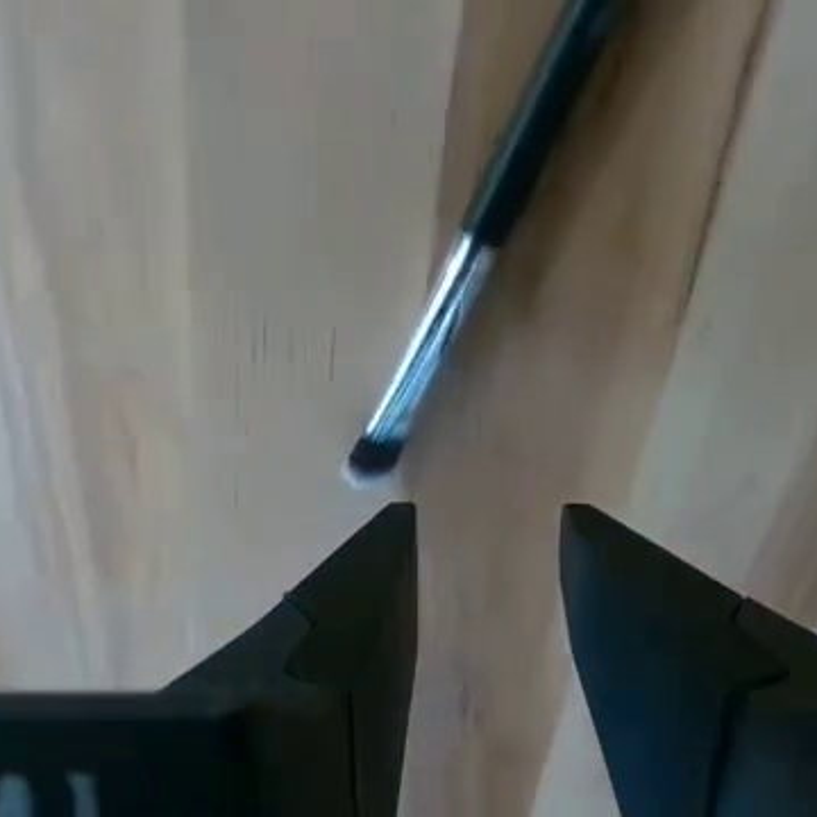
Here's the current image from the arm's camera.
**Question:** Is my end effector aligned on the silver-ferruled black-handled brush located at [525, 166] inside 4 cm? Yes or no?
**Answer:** no

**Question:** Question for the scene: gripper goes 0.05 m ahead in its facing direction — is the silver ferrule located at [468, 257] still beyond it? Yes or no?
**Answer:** no

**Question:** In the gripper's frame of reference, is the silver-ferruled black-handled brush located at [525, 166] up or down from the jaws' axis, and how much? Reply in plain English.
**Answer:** The TCP, moving up or down in gripper coordinates to center on the silver-ferruled black-handled brush located at [525, 166], needs to go 0.053 m up.

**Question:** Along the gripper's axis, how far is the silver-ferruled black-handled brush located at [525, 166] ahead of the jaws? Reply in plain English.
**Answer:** In the gripper's forward direction, the gap from the tips to the silver-ferruled black-handled brush located at [525, 166] measures 0.023 m.

